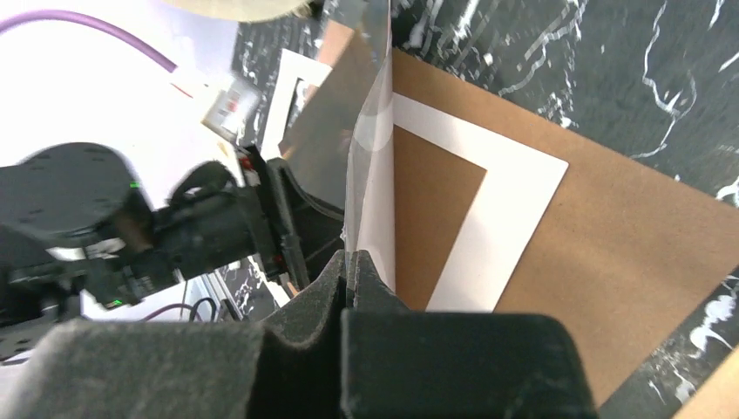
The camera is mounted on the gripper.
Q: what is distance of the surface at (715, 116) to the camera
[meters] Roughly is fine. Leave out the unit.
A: 0.18
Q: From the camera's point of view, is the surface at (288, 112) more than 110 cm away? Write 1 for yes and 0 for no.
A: 0
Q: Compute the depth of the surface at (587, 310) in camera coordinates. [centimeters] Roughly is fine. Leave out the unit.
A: 22
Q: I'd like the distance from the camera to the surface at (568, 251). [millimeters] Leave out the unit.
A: 224
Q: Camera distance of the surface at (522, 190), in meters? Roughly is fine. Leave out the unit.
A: 0.25
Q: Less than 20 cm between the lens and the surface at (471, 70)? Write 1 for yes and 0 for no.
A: 0
